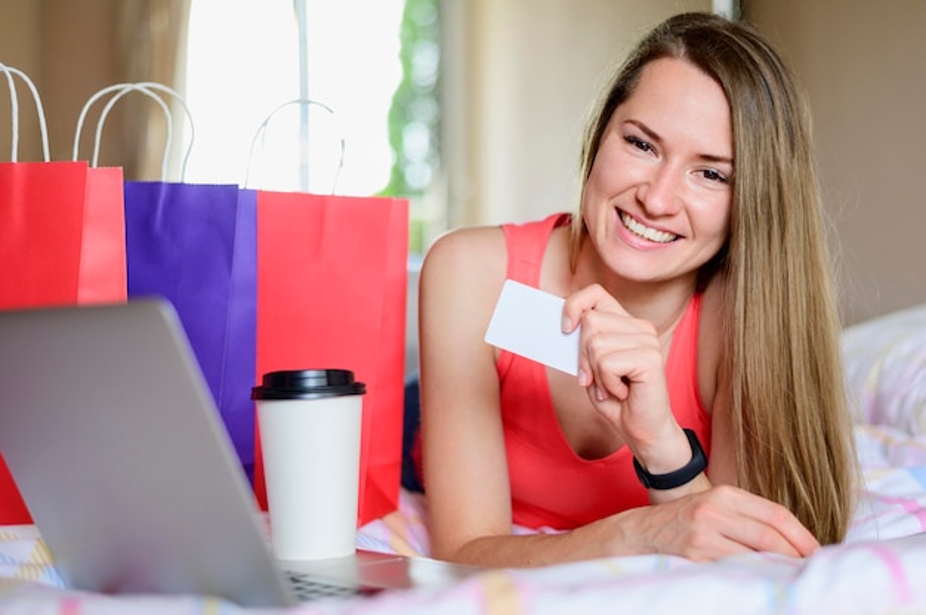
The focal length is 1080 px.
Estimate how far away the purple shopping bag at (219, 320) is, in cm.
125.1
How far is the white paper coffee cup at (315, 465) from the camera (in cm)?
87.7
